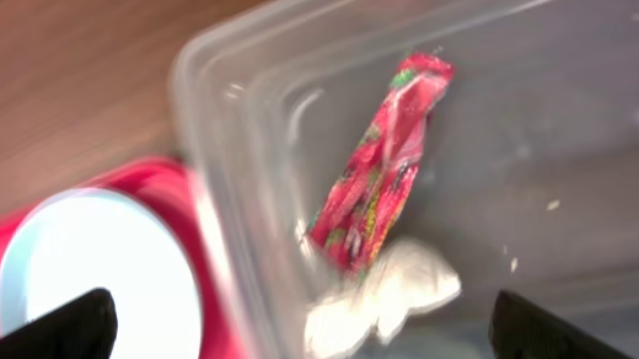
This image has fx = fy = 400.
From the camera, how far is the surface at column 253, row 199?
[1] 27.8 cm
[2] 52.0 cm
[1]
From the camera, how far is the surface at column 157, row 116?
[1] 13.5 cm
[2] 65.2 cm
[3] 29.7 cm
[3]
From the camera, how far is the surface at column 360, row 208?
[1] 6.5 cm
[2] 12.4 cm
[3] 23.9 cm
[3]
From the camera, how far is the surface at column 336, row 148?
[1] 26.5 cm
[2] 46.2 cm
[1]
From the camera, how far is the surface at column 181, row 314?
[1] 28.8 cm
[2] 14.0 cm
[1]
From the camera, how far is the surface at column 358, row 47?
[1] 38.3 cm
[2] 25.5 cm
[2]
